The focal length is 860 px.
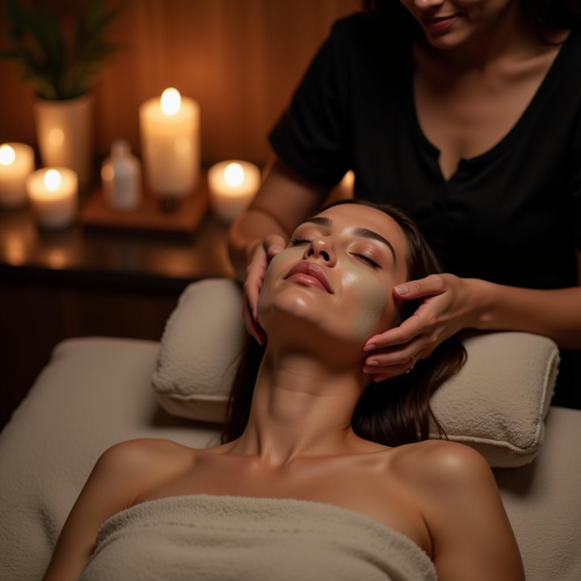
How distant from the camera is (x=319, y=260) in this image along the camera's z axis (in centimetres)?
128

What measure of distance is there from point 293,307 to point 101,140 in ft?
4.65

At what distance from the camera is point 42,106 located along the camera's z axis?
2227mm

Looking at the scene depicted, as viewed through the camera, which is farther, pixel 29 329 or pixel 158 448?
pixel 29 329

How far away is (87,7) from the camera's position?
223 centimetres

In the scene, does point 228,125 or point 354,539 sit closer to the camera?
point 354,539

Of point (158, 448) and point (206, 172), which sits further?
point (206, 172)

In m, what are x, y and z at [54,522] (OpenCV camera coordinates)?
(-0.38, 0.37, 1.38)

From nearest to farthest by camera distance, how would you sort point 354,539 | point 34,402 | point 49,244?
point 354,539
point 34,402
point 49,244

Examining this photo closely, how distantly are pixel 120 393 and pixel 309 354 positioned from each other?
481 millimetres

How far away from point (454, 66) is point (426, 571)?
875 millimetres

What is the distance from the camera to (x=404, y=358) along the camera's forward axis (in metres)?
1.27

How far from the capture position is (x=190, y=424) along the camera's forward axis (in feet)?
5.11

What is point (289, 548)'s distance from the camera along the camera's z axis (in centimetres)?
107

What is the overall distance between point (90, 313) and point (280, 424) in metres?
1.10

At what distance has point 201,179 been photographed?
93.7 inches

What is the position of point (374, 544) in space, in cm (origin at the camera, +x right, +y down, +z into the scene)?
(11, 32, 109)

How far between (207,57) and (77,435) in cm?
115

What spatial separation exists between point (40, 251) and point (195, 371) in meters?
0.83

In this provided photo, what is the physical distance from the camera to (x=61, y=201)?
7.16 feet

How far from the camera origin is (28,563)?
4.37 ft

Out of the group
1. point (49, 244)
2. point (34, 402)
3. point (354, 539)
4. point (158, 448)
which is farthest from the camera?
point (49, 244)

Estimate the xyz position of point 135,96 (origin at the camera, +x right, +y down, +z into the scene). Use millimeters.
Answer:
(-425, -535, 2354)
